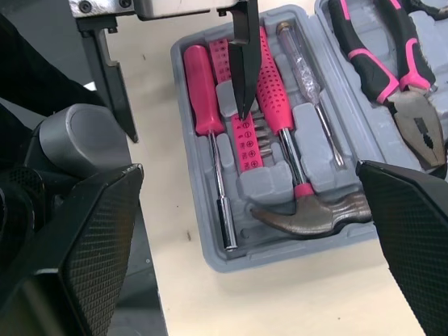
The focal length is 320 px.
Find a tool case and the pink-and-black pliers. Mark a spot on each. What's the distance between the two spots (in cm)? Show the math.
Tool case: pixel (366, 133), depth ≈ 21.4 cm
Pink-and-black pliers: pixel (401, 93), depth ≈ 22.0 cm
Gap across the image ≈ 4.0 cm
Depth gap = 22.0 - 21.4 = 0.6 cm
Straight-line distance = √(gap across the image² + depth gap²) = √(4.0² + 0.6²) = 4.0 cm
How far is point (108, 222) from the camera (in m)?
0.07
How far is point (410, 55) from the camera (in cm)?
22.7
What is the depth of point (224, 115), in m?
0.24
